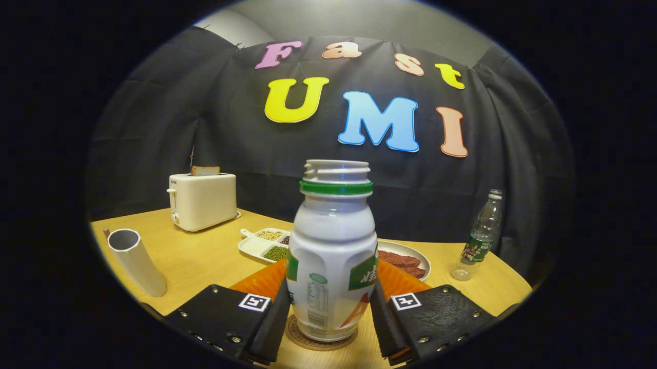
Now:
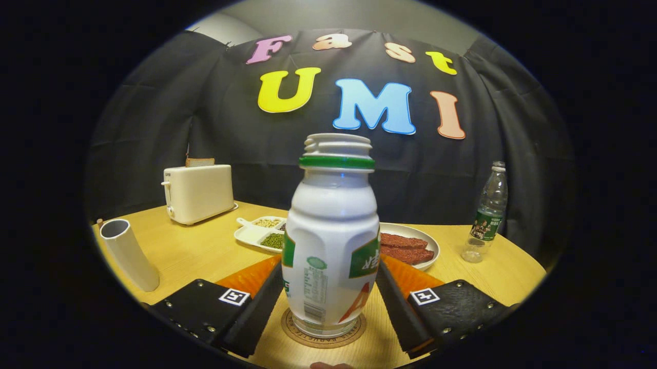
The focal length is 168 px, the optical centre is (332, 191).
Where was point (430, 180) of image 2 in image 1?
[430, 197]
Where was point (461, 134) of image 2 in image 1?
[463, 152]
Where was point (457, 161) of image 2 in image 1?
[457, 178]
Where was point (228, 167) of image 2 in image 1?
[233, 177]
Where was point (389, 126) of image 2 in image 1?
[393, 143]
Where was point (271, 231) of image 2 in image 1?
[274, 244]
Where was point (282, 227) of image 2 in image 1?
[284, 241]
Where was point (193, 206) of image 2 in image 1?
[197, 215]
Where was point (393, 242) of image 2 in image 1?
[388, 260]
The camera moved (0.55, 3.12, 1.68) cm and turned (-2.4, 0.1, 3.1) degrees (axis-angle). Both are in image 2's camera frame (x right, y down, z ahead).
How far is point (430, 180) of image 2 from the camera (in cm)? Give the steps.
In image 1: (430, 197)
Lens distortion: too large to triangulate
Depth by eye ≈ 58.2 cm
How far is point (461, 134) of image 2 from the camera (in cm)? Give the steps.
In image 1: (463, 152)
Lens distortion: too large to triangulate
Depth by eye ≈ 53.1 cm
